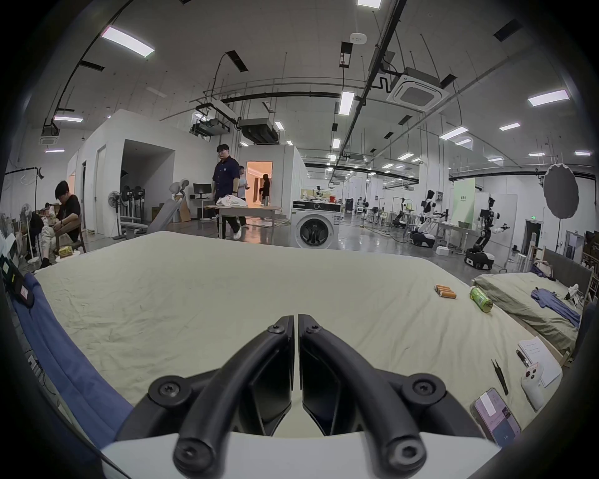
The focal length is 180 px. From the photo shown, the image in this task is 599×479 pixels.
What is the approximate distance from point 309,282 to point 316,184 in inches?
301.41

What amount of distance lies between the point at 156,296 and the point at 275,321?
369mm

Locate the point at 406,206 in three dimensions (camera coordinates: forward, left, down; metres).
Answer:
(6.978, -4.827, -1.514)

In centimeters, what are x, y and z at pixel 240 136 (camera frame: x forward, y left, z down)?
(631.5, 244.8, -431.7)

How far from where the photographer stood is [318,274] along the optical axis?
2.280 ft

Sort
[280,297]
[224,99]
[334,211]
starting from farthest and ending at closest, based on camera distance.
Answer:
1. [224,99]
2. [334,211]
3. [280,297]

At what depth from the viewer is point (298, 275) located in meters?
0.674

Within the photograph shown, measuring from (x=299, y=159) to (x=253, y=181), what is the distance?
221.9 centimetres

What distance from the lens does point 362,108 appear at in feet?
19.122

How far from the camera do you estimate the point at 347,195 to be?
7.557 m

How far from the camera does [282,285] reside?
0.584 metres

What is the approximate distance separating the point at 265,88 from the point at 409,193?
7468mm

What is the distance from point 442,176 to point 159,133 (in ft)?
32.256

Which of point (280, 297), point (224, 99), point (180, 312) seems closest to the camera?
point (180, 312)

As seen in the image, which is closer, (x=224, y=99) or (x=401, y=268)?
(x=401, y=268)

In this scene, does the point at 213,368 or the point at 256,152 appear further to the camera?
the point at 256,152

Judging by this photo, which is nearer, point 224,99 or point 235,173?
point 235,173

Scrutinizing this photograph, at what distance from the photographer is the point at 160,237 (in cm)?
100.1

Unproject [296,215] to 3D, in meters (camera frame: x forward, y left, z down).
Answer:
(2.123, 0.040, -0.292)

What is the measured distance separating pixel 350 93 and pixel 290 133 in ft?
17.917

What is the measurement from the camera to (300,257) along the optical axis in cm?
88.9

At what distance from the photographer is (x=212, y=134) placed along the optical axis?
5.625 meters

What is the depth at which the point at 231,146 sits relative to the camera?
605.6cm
